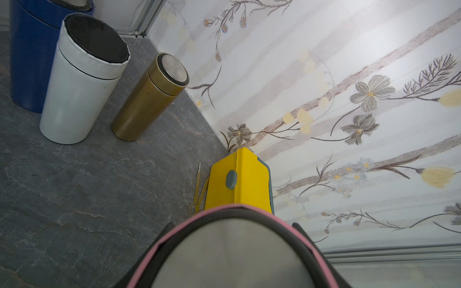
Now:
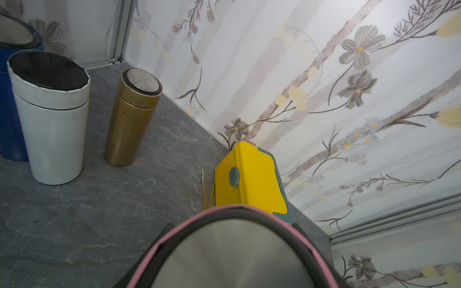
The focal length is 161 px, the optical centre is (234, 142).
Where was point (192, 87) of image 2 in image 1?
[207, 82]
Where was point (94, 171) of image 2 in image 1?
[99, 139]
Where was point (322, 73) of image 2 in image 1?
[331, 105]
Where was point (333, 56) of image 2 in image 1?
[345, 93]
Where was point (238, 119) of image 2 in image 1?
[243, 125]
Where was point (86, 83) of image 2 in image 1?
[127, 59]
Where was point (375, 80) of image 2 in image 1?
[377, 125]
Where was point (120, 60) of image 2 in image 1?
[143, 35]
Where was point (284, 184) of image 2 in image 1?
[273, 197]
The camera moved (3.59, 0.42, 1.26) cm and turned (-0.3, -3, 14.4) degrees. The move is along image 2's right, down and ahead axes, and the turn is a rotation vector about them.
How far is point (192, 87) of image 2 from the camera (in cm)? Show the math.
Match in image 1: (207, 82)
Lens distortion: small
Without the rotation = (207, 82) rotated by (0.3, 3, -14.4) degrees = (201, 89)
Shift in x = 201 − 192 = 9 px, too small to triangulate
Depth by eye ≈ 57.4 cm
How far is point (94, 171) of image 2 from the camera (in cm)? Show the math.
Match in image 1: (99, 139)
Lens distortion: small
Without the rotation = (99, 139) rotated by (0.3, 3, -14.4) degrees = (116, 170)
Shift in x = 116 − 94 = 22 px
Pixels from centre = 116 − 234 = -118 px
Depth = (focal length × move right − pixels from centre × move ahead) ÷ shift = (161 × 3.59 − (-118) × 1.26) ÷ 22 = (577.99 − (-148.68)) ÷ 22 = 726.67 ÷ 22 = 33.0 cm
